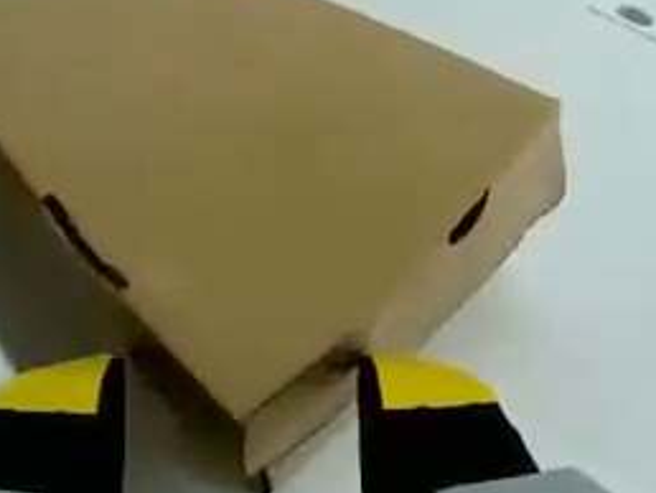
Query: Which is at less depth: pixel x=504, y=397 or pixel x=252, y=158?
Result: Pixel x=252, y=158 is closer to the camera.
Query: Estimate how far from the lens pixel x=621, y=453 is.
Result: Estimated at 18.9cm.
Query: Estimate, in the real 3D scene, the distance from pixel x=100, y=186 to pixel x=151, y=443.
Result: They're about 11.0cm apart.
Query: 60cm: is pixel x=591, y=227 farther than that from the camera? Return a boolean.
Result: False
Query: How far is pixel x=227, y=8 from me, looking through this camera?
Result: The depth is 18.7cm.
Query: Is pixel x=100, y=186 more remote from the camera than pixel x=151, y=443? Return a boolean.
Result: False
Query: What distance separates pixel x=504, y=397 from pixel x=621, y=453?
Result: Around 6.1cm, point to point.
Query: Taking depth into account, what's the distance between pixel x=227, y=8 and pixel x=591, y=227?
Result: Somewhere around 21.3cm.
